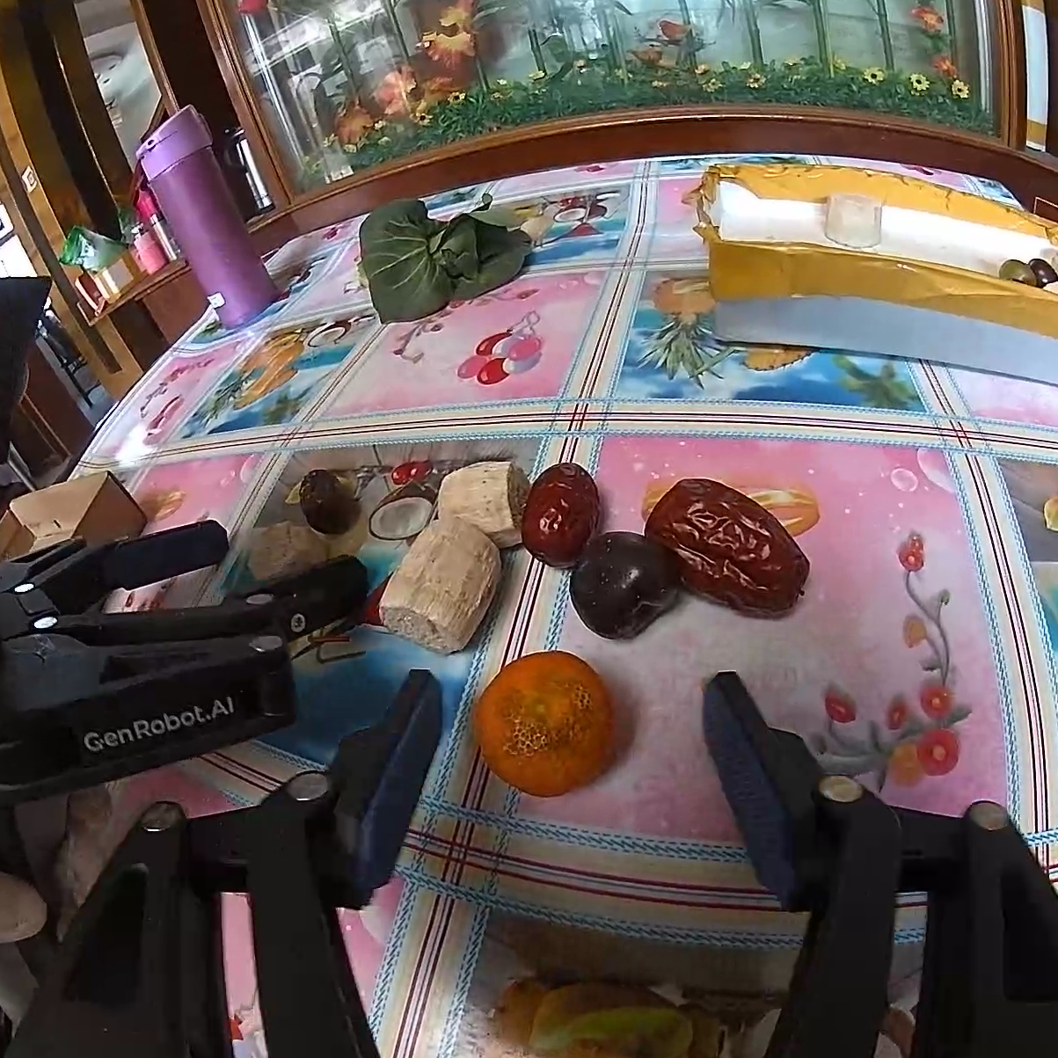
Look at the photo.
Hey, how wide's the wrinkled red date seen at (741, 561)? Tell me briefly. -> Maybe 27 mm.
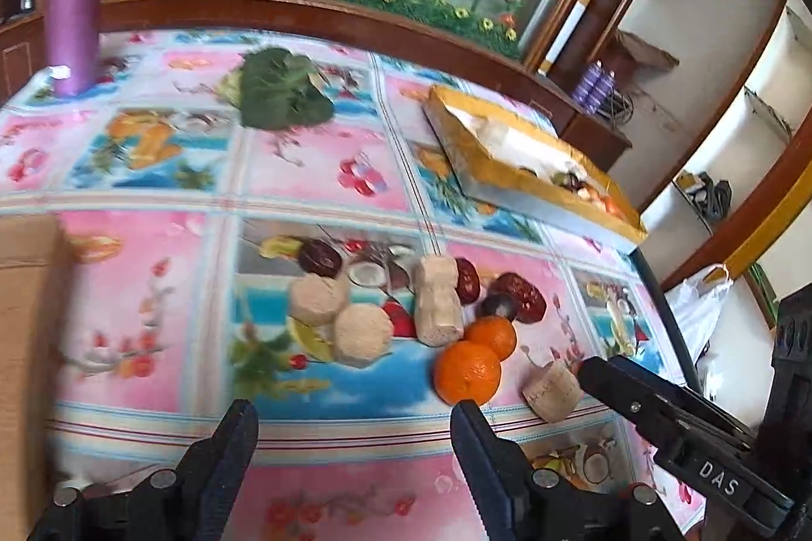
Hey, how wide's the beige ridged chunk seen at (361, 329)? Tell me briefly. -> Maybe 29 mm.
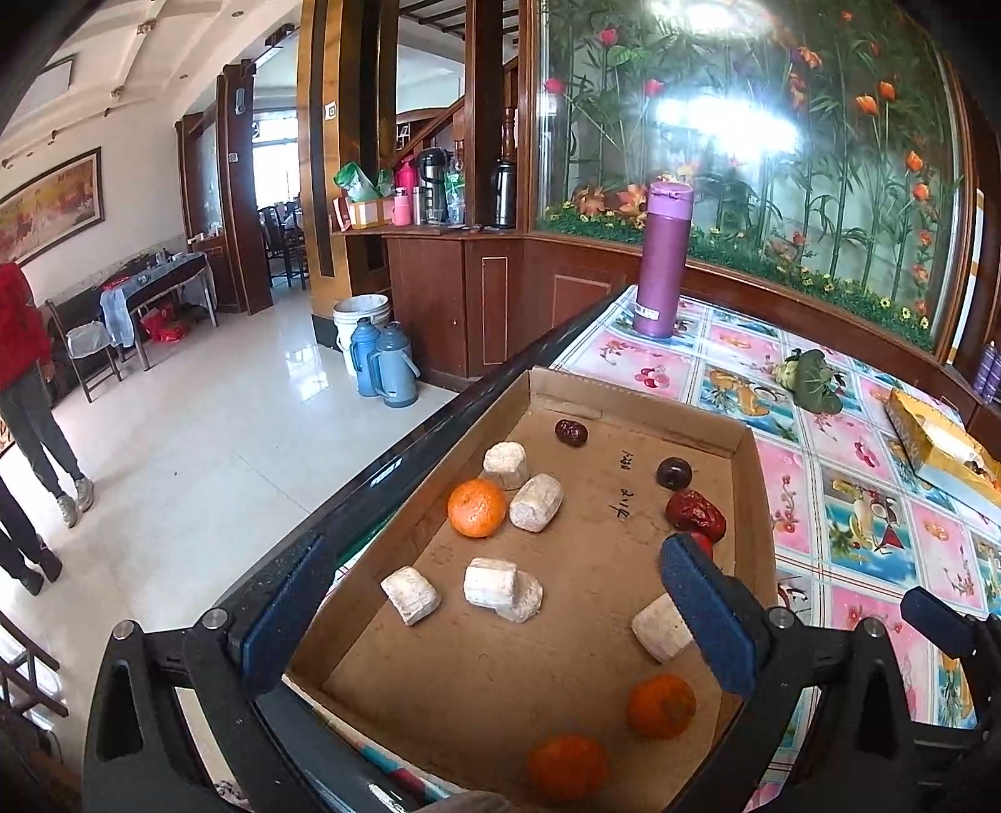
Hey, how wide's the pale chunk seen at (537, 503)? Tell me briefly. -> Maybe 26 mm.
